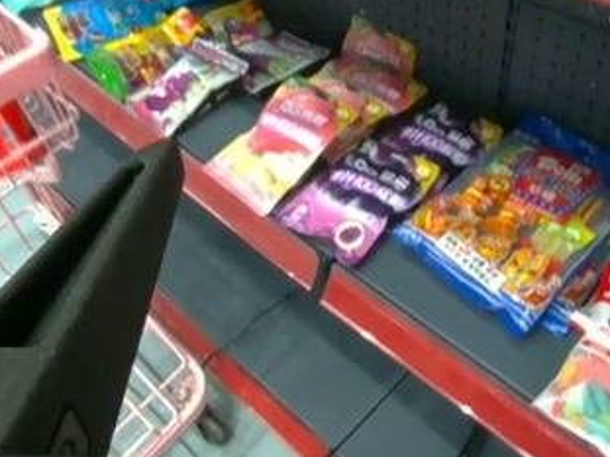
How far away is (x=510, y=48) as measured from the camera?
0.69 metres

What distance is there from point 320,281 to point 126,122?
362 mm

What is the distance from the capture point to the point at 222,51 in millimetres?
853

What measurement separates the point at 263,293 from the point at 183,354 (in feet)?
0.53

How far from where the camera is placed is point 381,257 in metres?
0.64

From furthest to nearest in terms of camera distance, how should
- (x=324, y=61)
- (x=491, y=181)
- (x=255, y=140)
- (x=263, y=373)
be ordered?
(x=263, y=373)
(x=324, y=61)
(x=255, y=140)
(x=491, y=181)

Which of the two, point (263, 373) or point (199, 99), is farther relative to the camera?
point (263, 373)

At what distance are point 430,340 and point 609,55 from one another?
329 millimetres

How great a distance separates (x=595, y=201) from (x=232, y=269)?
68.2 centimetres

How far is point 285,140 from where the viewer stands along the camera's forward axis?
733 mm

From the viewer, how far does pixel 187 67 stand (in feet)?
2.76

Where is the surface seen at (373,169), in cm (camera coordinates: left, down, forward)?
(-7.7, -6.4, 70.5)

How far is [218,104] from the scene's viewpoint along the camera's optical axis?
84.1 centimetres

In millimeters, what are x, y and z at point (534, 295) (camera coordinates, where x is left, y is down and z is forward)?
(-203, 60, 557)

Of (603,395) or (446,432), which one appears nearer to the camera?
(603,395)

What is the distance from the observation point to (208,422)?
1.07 metres

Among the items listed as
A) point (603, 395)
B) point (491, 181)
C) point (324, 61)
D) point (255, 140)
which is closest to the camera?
point (603, 395)

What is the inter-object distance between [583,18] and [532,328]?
305 mm

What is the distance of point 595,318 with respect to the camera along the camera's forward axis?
535 millimetres

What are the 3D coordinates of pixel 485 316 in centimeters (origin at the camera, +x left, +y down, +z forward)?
(-16.5, 8.1, 58.0)

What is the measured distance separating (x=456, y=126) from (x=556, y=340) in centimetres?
28.0

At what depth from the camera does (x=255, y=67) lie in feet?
2.83
